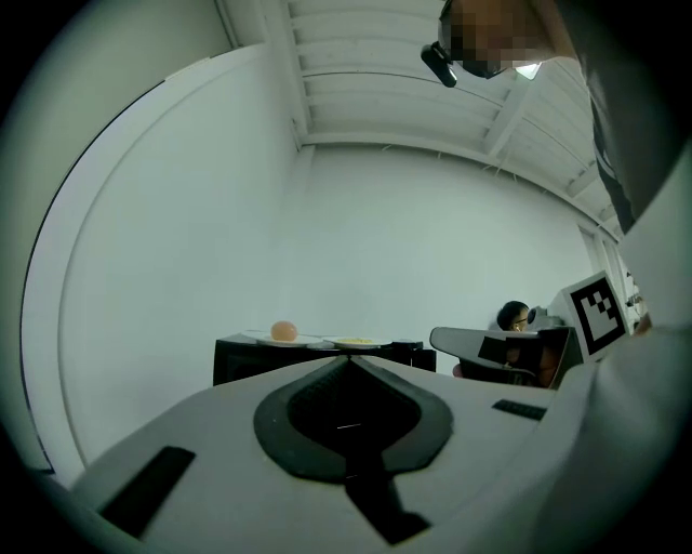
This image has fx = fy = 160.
In the real scene, the surface at column 475, row 195 and the surface at column 292, row 234 are separated by 168.6 centimetres, point to point.
Of the two, the surface at column 475, row 195 and the surface at column 478, row 341, the one nearest the camera is the surface at column 478, row 341.
Comparing the surface at column 292, row 234 with the surface at column 328, row 149, the nearer to the camera is the surface at column 292, row 234.
Seen from the camera, the surface at column 274, row 194 lies at a depth of 104.5 centimetres.
From where the picture was taken, the surface at column 407, row 259 is about 108.7 centimetres away.
From the viewpoint of this photo, the surface at column 431, row 304 is 100.3 centimetres away.
